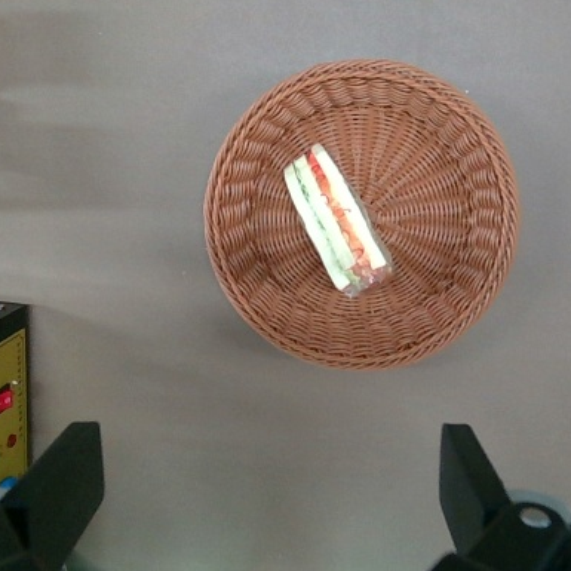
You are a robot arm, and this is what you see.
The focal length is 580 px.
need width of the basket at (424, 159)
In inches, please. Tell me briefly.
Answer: Looks like 11.4 in.
